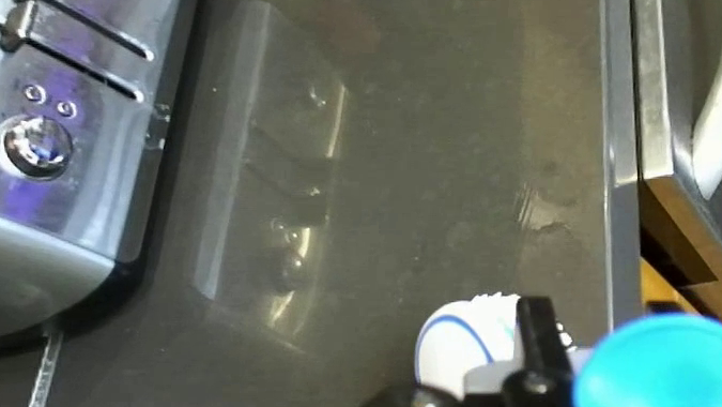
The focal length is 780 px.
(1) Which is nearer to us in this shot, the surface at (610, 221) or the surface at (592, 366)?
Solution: surface at (592, 366)
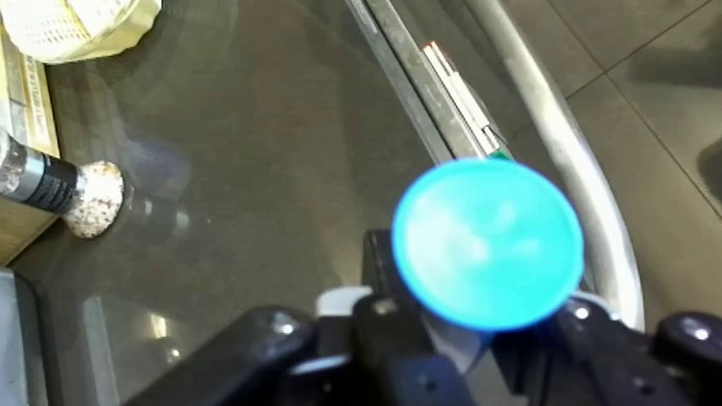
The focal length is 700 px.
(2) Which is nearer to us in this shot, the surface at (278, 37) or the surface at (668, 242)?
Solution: surface at (278, 37)
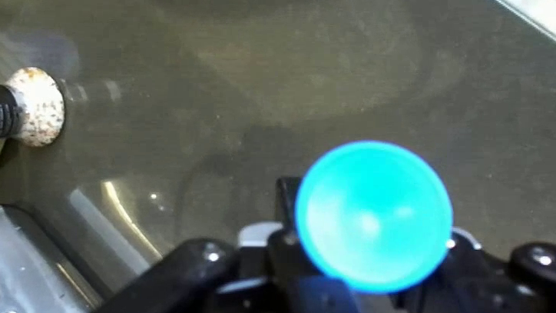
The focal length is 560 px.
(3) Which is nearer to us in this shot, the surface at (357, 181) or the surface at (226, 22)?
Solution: surface at (357, 181)
